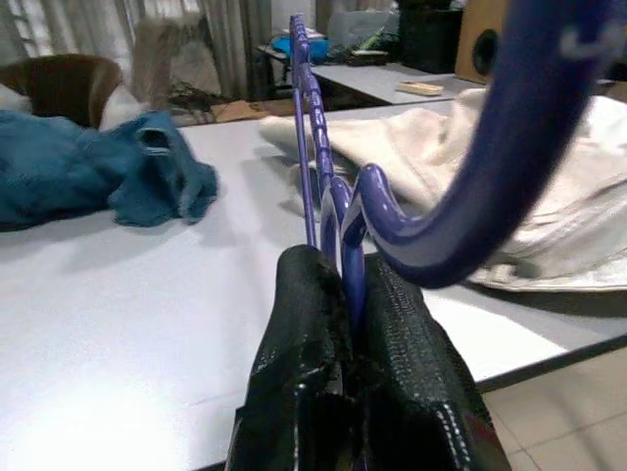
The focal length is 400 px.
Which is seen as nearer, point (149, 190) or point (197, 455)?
point (197, 455)

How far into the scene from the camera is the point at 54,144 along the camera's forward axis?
1.390 feet

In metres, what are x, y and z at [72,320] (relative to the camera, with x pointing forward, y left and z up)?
(0.291, 0.177, -0.063)

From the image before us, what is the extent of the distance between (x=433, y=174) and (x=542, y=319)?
0.493 ft

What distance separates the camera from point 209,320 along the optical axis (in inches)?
11.39

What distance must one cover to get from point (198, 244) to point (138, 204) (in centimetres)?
8.4

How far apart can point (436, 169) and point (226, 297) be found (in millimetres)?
238

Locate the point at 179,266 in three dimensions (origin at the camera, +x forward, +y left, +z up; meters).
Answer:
(0.353, 0.119, -0.028)

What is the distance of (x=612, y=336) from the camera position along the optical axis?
27.4cm

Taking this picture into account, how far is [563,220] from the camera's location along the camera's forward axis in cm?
32.0

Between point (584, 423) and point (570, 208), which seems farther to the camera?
point (584, 423)

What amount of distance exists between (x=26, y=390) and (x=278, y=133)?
0.403m

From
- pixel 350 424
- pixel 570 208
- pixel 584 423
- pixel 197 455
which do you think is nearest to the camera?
pixel 350 424

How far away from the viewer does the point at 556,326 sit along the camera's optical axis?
0.281 metres

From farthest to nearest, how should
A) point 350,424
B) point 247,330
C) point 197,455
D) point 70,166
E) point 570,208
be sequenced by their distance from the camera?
point 70,166, point 570,208, point 247,330, point 197,455, point 350,424

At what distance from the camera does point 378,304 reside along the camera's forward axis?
70 millimetres

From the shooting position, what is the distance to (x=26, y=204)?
1.293 ft

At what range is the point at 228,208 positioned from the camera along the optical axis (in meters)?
0.452

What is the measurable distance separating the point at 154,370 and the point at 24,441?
6.9 cm

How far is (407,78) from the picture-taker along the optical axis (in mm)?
1156

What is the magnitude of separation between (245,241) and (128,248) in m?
0.111

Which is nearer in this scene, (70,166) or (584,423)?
(70,166)

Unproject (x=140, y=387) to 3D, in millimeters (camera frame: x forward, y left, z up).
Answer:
(239, 104, -92)
